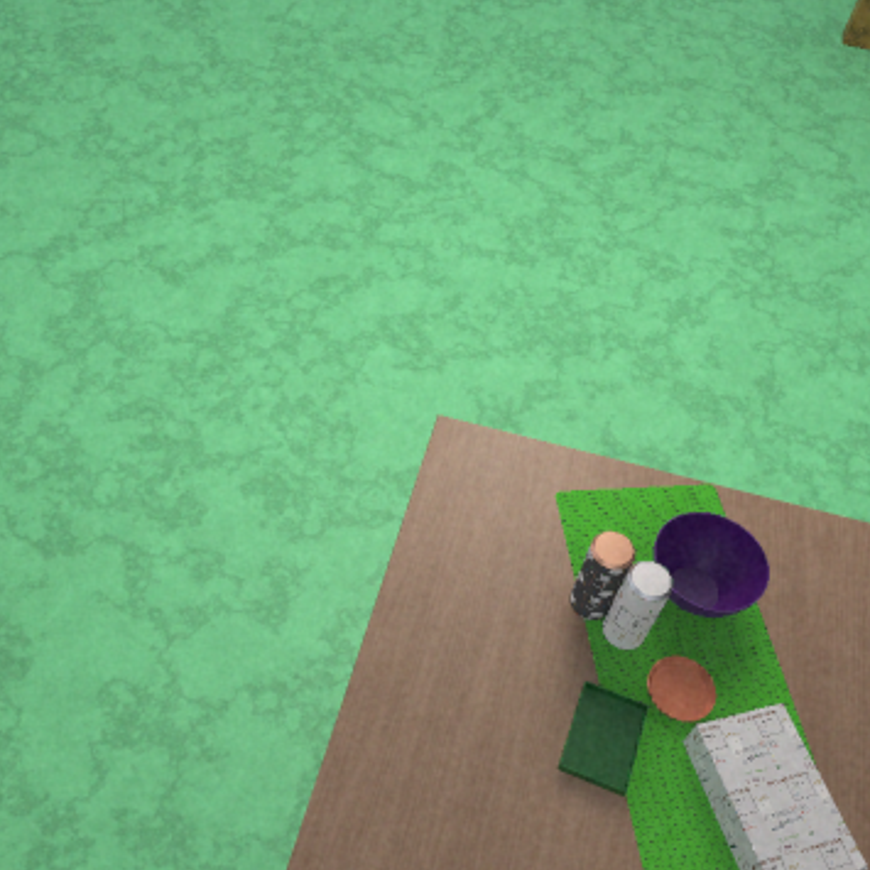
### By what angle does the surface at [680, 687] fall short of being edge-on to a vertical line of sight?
90 degrees

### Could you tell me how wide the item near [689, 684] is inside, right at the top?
0.079 m

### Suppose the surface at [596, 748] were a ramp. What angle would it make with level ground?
0 degrees

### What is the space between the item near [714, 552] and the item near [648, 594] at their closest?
0.021 m

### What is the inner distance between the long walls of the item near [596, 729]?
0.076 m

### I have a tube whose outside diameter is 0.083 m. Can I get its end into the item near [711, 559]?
yes

